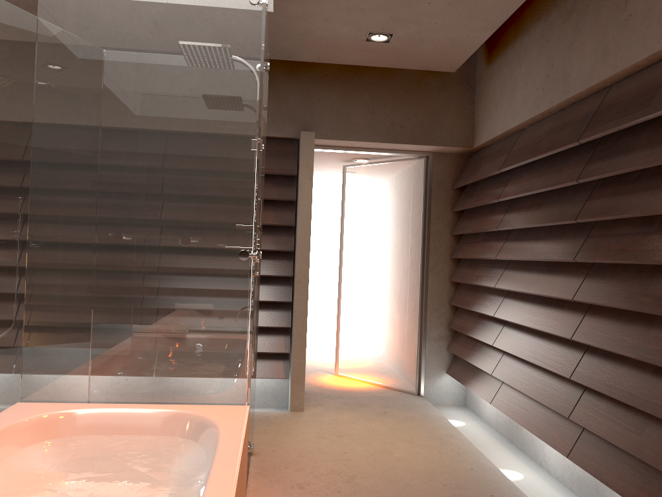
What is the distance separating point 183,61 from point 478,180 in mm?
2767

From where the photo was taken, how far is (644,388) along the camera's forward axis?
2258 millimetres

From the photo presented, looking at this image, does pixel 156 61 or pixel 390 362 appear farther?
pixel 390 362

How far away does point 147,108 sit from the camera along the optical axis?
232cm

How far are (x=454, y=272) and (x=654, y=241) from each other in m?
2.45

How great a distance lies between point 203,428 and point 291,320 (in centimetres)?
232

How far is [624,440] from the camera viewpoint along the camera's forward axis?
7.65 ft

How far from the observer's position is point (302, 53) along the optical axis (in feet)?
12.9

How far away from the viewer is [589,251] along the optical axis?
266 centimetres

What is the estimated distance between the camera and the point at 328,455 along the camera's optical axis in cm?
322

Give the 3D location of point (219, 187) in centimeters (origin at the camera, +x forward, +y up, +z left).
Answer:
(234, 25, 46)

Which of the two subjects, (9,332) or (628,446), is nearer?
(628,446)

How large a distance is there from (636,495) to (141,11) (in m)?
2.75

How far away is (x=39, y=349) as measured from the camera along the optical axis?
2268mm

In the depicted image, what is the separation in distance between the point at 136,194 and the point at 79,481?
1087 mm

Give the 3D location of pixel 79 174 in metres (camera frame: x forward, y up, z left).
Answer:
(2.29, 0.30, 1.00)

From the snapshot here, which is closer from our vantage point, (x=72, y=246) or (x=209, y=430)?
(x=209, y=430)

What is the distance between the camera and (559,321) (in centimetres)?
293

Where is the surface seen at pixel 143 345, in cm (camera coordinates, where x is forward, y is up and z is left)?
(231, -39, 76)

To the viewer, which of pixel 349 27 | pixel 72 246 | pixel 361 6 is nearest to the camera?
pixel 72 246

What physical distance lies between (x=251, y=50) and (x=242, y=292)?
3.25ft

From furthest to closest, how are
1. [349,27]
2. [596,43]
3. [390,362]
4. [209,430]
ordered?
1. [390,362]
2. [349,27]
3. [596,43]
4. [209,430]

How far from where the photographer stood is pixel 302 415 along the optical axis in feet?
13.1
